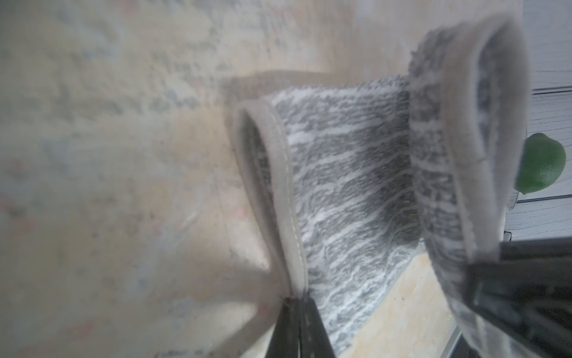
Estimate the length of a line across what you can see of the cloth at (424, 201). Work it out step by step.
True span ≈ 9.3 cm
Endpoints: (267, 240), (513, 180)
Span in the image = √((513 − 267)² + (240 − 180)²) = 253 px
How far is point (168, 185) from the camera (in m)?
0.063
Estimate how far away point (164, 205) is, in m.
0.063
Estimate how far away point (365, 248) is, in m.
0.109
